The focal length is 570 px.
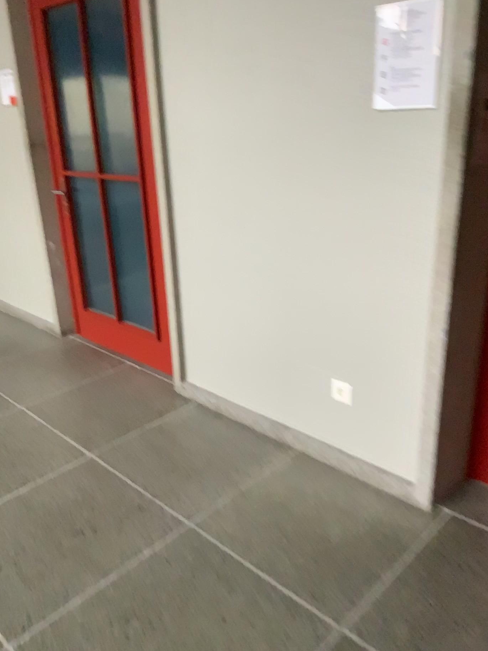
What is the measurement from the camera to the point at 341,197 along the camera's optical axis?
6.72 feet

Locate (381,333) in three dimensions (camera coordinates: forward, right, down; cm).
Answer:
(209, 51, 3)

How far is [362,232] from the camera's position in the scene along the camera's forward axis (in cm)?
202

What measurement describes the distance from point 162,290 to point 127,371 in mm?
645

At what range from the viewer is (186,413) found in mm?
2863

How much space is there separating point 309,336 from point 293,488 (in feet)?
2.03

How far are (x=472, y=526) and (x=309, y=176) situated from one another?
140 centimetres

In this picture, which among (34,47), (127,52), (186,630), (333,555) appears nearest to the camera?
(186,630)

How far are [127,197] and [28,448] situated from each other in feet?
4.53

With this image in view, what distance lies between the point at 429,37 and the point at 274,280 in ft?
3.52

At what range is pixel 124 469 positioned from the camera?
243 cm

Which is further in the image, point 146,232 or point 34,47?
point 34,47

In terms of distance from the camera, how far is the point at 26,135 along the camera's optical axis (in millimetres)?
3614

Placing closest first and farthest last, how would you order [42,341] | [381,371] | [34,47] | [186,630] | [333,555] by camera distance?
[186,630], [333,555], [381,371], [34,47], [42,341]

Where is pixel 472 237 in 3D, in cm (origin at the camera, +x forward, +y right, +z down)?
(181, 73, -28)

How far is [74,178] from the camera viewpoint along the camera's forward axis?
11.3 feet

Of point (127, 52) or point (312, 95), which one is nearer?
point (312, 95)

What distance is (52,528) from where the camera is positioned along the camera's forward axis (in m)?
2.10

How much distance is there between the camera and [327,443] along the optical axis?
2433 millimetres

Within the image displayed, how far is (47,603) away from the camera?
70.0 inches

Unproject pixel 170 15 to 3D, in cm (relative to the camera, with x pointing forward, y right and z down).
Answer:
(238, -31, -131)

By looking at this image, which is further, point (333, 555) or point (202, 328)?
point (202, 328)

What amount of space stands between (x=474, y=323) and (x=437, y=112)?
27.9 inches
